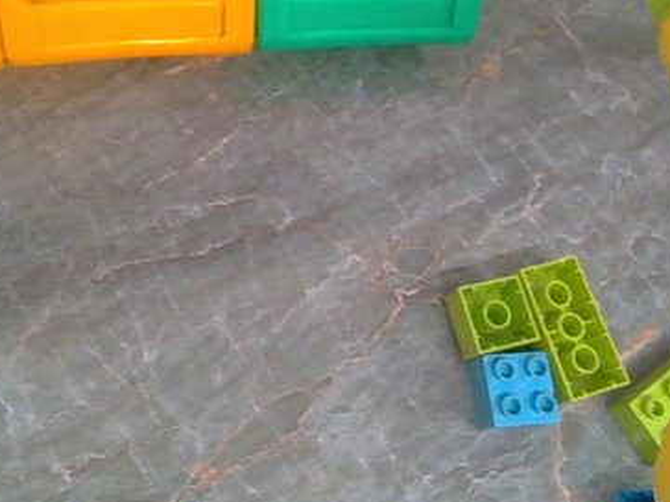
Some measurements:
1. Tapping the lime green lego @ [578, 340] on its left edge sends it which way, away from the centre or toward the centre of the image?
away from the centre
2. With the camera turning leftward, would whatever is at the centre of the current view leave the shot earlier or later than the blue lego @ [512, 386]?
later
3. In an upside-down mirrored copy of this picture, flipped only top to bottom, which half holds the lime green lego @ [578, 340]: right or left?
right
